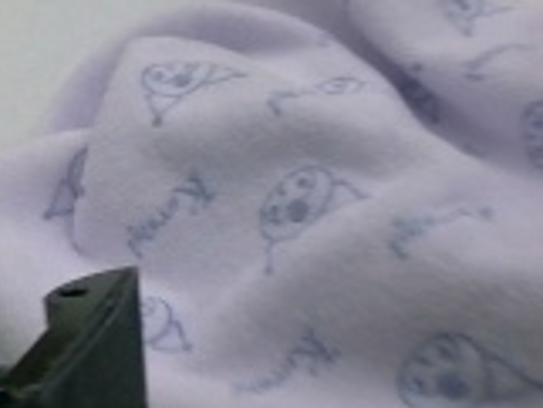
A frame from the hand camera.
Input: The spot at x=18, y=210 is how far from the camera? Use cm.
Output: About 21.3 centimeters.
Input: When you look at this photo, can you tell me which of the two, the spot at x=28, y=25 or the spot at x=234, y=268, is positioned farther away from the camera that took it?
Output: The spot at x=28, y=25.
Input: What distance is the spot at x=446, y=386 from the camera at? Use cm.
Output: The camera is 16.0 centimeters from the spot at x=446, y=386.
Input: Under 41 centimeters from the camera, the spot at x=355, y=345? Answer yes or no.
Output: Yes
